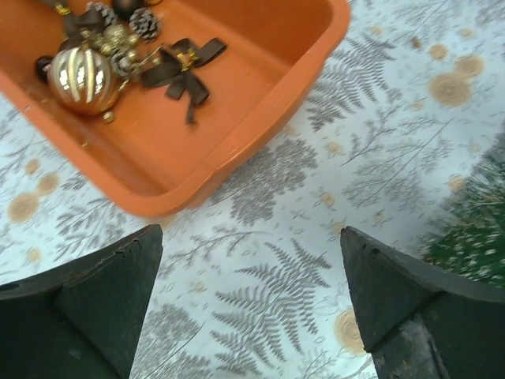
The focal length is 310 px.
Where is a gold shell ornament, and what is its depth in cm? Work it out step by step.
Location: (84, 83)
Edges: (68, 108), (100, 53)
Size in pixels = √((100 - 68)² + (108 - 53)²) = 64 px
Real size ≈ 7.4 cm
Distance from the camera = focal length · real size / size in pixels = 310 · 7.4 / 64 = 35.8 cm
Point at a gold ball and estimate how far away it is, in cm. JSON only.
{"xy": [109, 116], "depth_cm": 38.7}
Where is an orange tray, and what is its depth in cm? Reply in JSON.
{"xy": [156, 165], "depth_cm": 36.6}
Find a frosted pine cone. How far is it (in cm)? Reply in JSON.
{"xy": [144, 23], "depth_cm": 40.4}
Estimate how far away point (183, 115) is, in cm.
38.4
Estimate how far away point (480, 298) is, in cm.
6.3
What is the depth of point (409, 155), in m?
0.336
